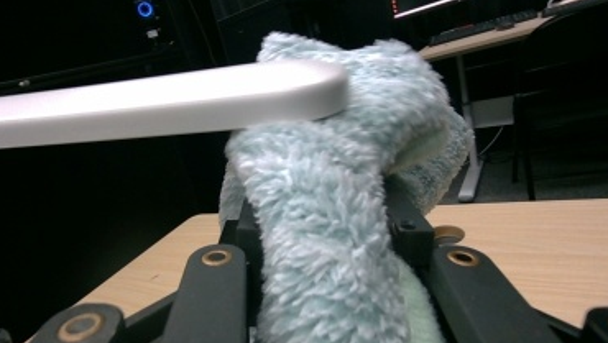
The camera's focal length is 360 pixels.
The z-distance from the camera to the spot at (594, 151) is 171 centimeters.
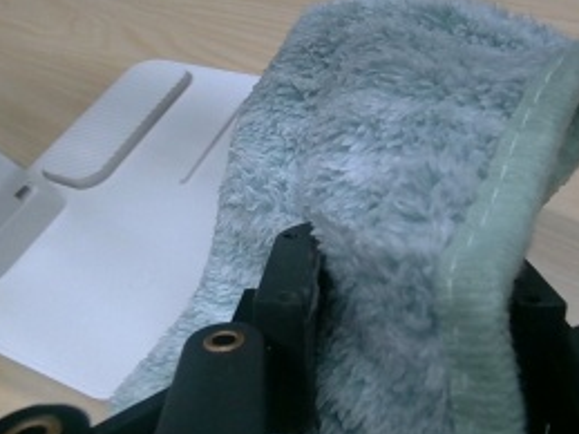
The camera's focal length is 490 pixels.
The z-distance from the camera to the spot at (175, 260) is 21 centimeters.
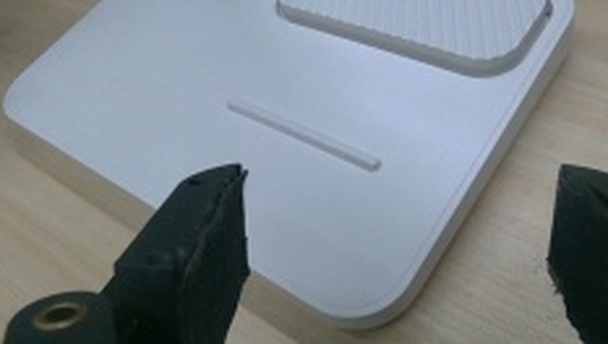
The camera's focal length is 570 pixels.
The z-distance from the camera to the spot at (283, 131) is 16 centimeters.
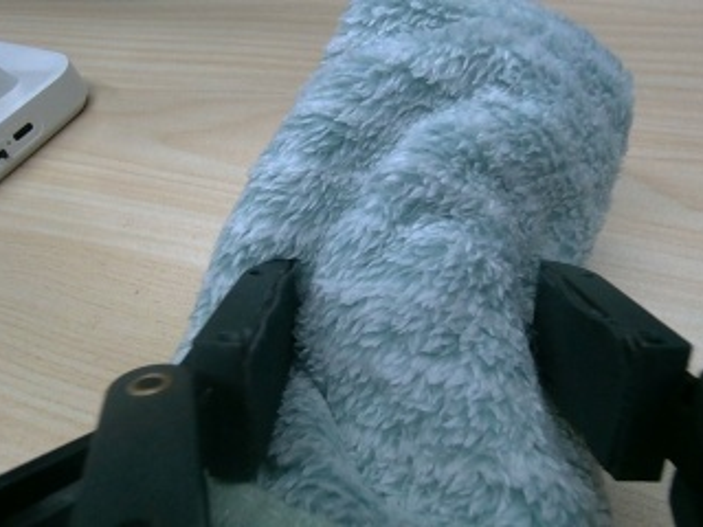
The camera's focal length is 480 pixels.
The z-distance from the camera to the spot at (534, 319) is 9 centimeters.
